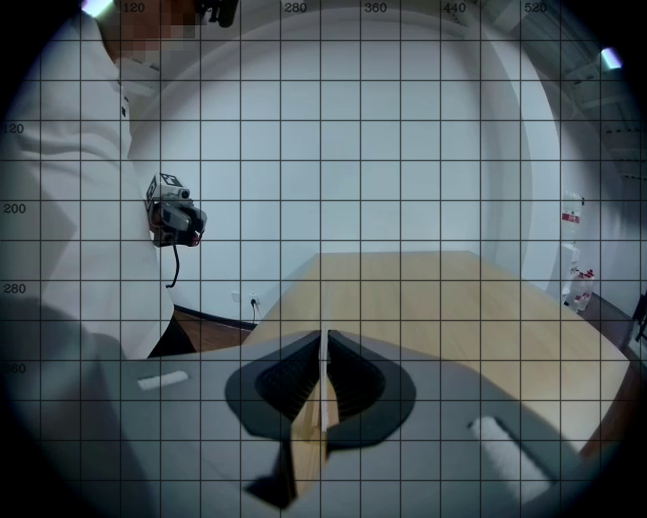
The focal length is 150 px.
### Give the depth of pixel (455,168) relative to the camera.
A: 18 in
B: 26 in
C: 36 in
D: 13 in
B

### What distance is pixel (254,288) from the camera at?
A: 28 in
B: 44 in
B

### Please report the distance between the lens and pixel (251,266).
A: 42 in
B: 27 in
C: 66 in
A

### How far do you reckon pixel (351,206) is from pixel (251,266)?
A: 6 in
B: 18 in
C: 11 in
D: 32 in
D

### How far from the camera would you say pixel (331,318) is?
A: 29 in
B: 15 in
B

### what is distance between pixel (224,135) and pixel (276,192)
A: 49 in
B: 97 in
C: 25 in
C

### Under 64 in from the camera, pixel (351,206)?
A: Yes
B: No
A

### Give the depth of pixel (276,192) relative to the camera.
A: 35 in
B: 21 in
A

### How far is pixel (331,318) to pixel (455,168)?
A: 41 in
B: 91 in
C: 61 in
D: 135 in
A

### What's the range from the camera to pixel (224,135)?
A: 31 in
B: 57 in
A

